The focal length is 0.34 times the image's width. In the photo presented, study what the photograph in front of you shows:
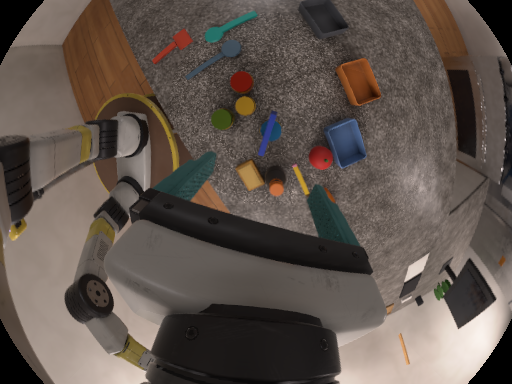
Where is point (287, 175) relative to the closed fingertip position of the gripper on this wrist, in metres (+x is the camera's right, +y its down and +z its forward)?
(0.095, -0.039, 0.375)

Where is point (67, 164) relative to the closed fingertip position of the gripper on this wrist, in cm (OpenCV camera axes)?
(-37.4, -3.8, 0.0)

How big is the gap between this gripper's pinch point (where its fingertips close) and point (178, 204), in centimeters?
12.4

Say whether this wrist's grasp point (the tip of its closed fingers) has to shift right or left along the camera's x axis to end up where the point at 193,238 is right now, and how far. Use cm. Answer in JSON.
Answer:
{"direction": "left", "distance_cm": 3.1}

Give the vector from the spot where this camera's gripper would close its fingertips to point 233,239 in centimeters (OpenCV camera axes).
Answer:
(-1.7, 3.3, -12.2)

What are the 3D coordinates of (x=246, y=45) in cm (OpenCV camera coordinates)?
(-2.8, -42.9, 37.5)

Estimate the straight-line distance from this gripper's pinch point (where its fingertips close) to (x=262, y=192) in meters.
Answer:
0.411

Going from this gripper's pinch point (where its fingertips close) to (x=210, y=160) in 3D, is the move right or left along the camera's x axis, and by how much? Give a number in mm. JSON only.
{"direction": "left", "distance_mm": 52}

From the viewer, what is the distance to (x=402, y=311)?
5.009 ft

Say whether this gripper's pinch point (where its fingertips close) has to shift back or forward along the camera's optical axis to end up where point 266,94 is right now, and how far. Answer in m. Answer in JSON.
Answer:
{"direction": "forward", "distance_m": 0.261}

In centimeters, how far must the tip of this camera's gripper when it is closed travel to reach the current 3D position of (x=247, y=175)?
35.4

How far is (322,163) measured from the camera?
46.5cm

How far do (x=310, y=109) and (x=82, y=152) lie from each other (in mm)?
616

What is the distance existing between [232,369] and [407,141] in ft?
2.474

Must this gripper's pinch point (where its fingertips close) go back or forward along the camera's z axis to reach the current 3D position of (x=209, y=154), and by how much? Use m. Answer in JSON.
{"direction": "back", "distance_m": 0.021}

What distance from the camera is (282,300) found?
44 millimetres

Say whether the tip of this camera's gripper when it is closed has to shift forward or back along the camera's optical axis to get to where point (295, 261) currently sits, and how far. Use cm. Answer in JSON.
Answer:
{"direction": "back", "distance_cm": 12.3}

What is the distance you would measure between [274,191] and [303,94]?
30.0cm

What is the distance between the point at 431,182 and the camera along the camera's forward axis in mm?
507

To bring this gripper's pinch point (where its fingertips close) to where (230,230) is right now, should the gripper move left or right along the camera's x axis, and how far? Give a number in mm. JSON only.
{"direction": "left", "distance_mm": 19}
